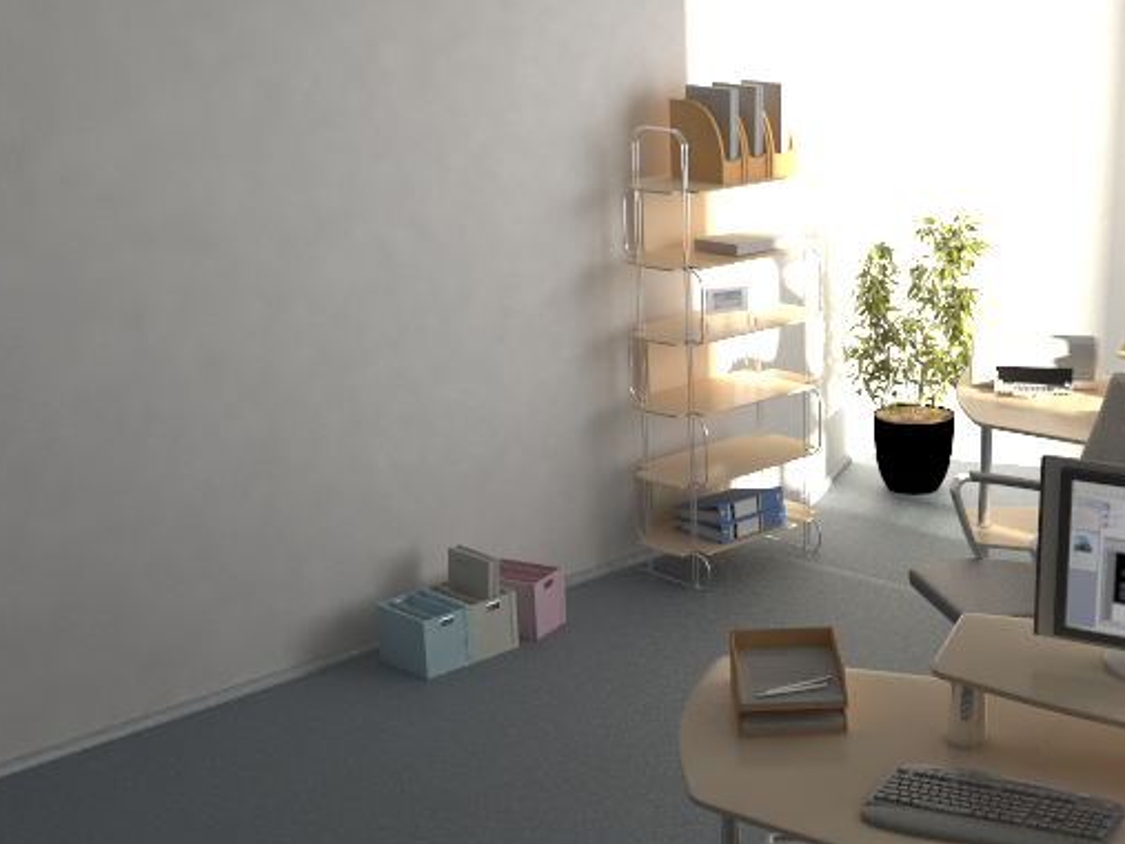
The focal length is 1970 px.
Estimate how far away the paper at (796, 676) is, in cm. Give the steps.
Edge pixels: (737, 677), (838, 675)
Actual size: about 21.5 cm
Size in pixels = sqrt((838 - 737)^2 + (677 - 675)^2) = 101 px
Depth = focal length * actual size / size in pixels = 1970 * 21.5 / 101 = 419.4 cm
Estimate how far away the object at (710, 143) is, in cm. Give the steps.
Edge pixels: (694, 100), (694, 188)
Actual size: about 29.4 cm
Size in pixels = 188 - 100 = 88 px
Depth = focal length * actual size / size in pixels = 1970 * 29.4 / 88 = 658.2 cm
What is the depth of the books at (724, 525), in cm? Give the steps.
Edge pixels: (676, 527), (785, 520)
Actual size: about 39.7 cm
Size in pixels = sqrt((785 - 676)^2 + (527 - 520)^2) = 109 px
Depth = focal length * actual size / size in pixels = 1970 * 39.7 / 109 = 717.5 cm
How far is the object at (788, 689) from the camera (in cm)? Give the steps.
Edge pixels: (756, 696), (829, 683)
Actual size: about 15.4 cm
Size in pixels = sqrt((829 - 756)^2 + (696 - 683)^2) = 74 px
Depth = focal length * actual size / size in pixels = 1970 * 15.4 / 74 = 410.0 cm
